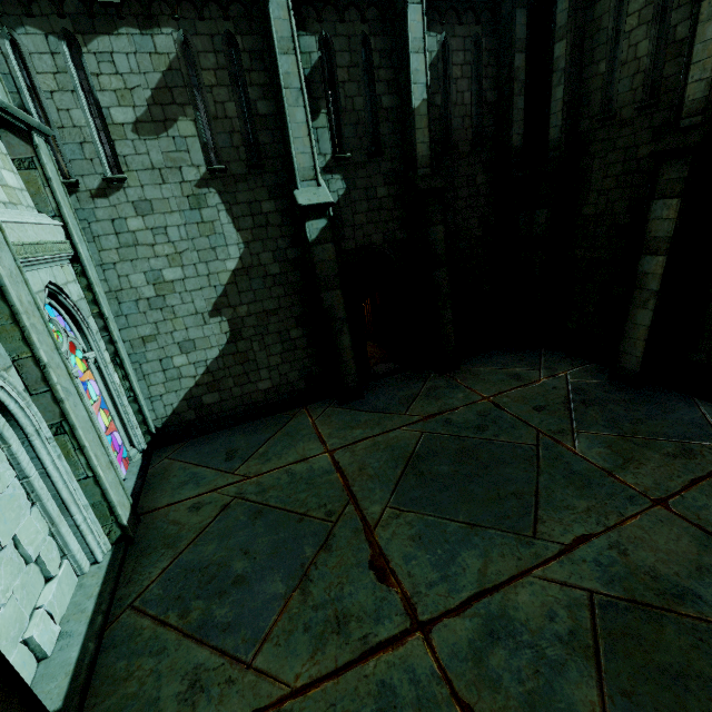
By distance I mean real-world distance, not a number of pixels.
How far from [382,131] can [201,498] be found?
971 centimetres

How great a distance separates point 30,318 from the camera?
195 inches

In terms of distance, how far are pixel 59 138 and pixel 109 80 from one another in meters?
1.54

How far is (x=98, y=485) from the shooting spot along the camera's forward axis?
5.78m

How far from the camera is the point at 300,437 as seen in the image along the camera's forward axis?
8.63 m

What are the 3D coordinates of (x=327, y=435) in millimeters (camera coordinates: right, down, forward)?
(-683, 1915, 8570)

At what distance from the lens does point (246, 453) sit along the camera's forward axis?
8.34m

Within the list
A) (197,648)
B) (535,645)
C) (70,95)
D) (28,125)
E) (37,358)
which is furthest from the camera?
(70,95)

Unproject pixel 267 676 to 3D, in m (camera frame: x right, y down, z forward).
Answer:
(-1.03, 3.73, 4.14)

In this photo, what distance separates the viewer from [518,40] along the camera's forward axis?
30.6ft

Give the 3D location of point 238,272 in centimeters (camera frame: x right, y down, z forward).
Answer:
(-294, -211, 893)

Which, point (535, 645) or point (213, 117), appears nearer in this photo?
point (535, 645)

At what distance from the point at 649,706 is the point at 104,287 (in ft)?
35.8

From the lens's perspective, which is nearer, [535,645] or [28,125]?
[535,645]

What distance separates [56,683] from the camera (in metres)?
4.27

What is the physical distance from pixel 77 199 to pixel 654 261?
1255 centimetres

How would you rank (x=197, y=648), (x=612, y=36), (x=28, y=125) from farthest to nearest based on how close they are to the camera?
(x=612, y=36) > (x=28, y=125) > (x=197, y=648)

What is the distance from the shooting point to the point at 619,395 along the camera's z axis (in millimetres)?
8484

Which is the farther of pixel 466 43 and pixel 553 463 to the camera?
pixel 466 43

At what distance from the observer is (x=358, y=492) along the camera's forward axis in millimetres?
6688

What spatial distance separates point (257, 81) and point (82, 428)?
7.98 metres

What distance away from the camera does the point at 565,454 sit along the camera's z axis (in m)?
6.88

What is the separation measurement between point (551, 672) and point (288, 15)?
11705 mm
